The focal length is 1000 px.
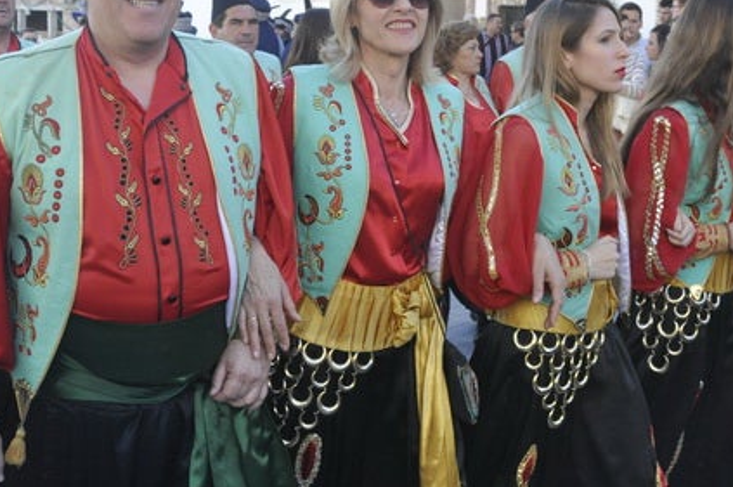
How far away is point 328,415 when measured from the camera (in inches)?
112

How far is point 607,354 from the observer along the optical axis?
2.98m

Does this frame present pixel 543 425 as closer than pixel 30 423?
No

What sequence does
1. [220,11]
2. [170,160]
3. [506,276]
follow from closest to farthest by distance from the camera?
[170,160] → [506,276] → [220,11]

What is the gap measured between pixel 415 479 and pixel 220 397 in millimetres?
697

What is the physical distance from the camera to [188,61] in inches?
96.6

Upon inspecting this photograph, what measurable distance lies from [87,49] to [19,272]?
0.54m

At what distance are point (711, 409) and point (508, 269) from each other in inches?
45.8

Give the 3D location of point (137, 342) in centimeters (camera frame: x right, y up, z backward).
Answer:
(-52, -22, -231)

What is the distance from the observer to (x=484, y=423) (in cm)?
303

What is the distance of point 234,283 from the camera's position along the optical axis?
241 centimetres

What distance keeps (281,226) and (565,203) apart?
2.86 ft

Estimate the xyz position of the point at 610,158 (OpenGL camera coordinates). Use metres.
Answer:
(0.75, 0.26, -3.03)

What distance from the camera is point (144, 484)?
7.78 feet

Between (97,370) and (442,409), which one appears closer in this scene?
(97,370)

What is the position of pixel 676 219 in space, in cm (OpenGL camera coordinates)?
(98, 8, -310)

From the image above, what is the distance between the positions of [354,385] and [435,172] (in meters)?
0.65

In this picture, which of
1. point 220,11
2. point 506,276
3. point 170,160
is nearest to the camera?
point 170,160

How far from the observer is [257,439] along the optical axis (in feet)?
8.26

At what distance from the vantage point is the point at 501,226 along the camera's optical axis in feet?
9.20

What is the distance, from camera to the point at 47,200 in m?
2.21

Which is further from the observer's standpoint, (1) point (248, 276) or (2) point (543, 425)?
(2) point (543, 425)

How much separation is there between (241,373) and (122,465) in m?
0.34
